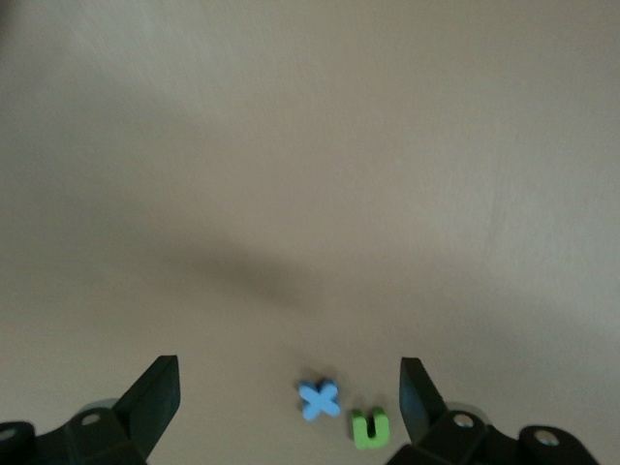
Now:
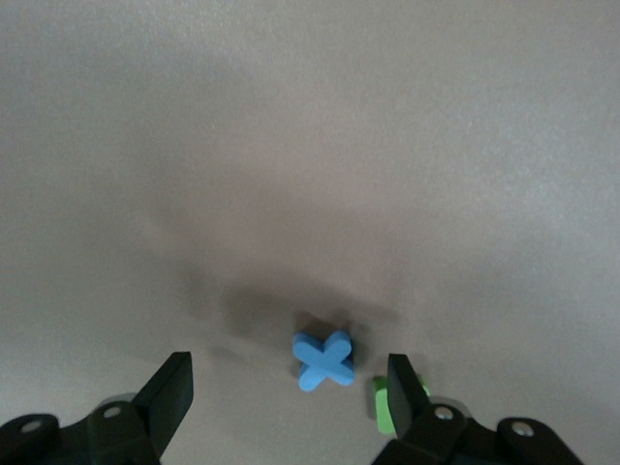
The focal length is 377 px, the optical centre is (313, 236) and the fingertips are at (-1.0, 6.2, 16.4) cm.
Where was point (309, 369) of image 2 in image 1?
[310, 405]
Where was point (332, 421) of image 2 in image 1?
[325, 442]
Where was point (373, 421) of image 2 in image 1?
[352, 441]
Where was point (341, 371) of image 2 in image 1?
[331, 406]
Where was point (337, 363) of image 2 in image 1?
[328, 401]
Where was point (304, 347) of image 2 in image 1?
[307, 390]
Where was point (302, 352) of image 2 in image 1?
[306, 393]
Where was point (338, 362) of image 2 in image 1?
[329, 400]
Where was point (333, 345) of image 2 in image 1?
[326, 388]
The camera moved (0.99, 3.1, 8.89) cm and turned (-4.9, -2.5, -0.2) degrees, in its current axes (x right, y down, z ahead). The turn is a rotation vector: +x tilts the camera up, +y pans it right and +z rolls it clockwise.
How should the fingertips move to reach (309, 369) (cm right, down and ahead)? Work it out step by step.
Match in image 1: (310, 405)
Lens distortion: small
With the camera's turn undone = (310, 405) rotated by (4.9, 2.5, 0.2) degrees = (326, 368)
Disparity in x = 326 - 309 = 17 px
Pixels from centre = 326 - 313 = 13 px
Depth = (focal length · move right - pixels from centre · move ahead) / disparity = (377 · 0.99 - 13 · 8.89) / 17 = (373.23 - 115.57) / 17 = 257.66 / 17 = 15.2 cm
Right of the camera = (x - centre x) · depth / focal length = (309 - 313) · 15.2 / 377 = -0.2 cm
Down from the camera = (y - centre y) · depth / focal length = (369 - 236) · 15.2 / 377 = 5.4 cm
Offset = (right, down, depth) - fingertips = (-0.2, 5.4, 15.2) - (-1.0, 6.2, 16.4) = (0.8, -0.8, -1.2) cm
Would the fingertips close on that exact spot? yes
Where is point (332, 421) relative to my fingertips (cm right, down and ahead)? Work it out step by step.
Match in image 1: (325, 442)
Lens distortion: small
With the camera's turn undone = (325, 442) rotated by (4.9, 2.5, 0.2) degrees = (340, 402)
Disparity in y = 402 - 421 = -19 px
Pixels from centre = 402 - 236 = 166 px
Depth = (focal length · move down - pixels from centre · move ahead) / disparity = (377 · 3.1 - 166 · 8.89) / (-19) = (1168.7 - 1475.74) / (-19) = -307.04 / (-19) = 16.2 cm
Right of the camera = (x - centre x) · depth / focal length = (332 - 313) · 16.2 / 377 = 0.8 cm
Down from the camera = (y - centre y) · depth / focal length = (421 - 236) · 16.2 / 377 = 7.9 cm
Offset = (right, down, depth) - fingertips = (0.8, 7.9, 16.2) - (-1.0, 6.2, 16.4) = (1.8, 1.7, -0.2) cm
Would the fingertips close on that exact spot? no
